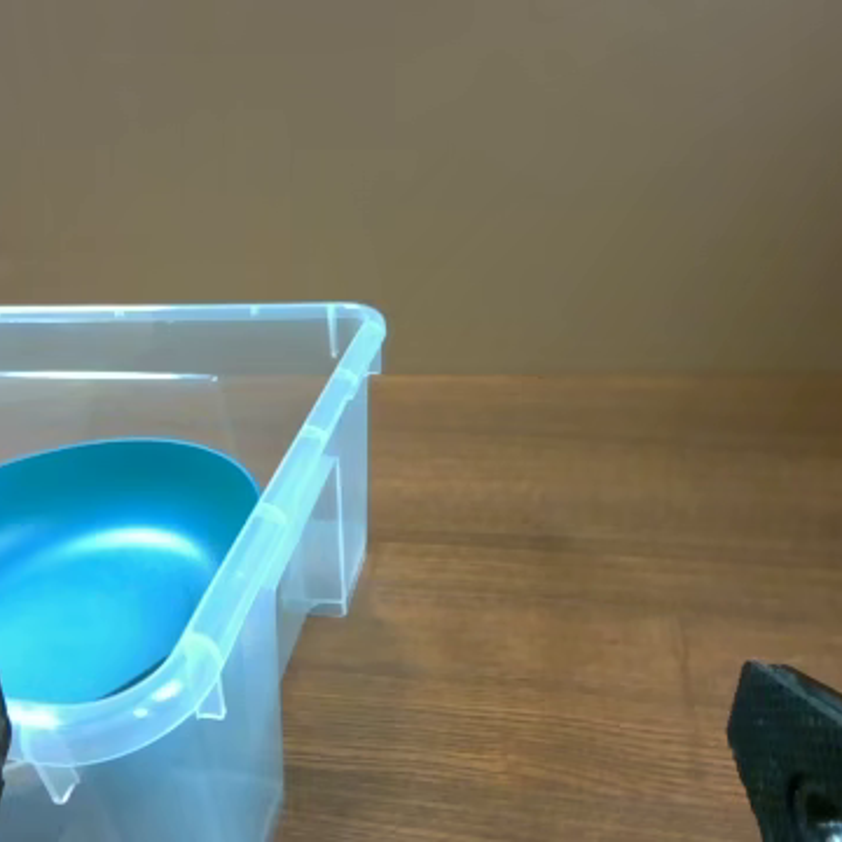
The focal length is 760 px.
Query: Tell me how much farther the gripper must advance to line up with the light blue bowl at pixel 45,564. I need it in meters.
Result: 0.246 m
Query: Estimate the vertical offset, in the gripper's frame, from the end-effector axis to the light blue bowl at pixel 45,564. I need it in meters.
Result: 0.156 m down
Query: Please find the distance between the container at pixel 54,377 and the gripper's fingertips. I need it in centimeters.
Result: 39.1 cm
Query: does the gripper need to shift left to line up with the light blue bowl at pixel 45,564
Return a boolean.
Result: true
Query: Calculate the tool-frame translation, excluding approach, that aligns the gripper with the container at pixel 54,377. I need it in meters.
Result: 0.193 m left; 0.087 m down
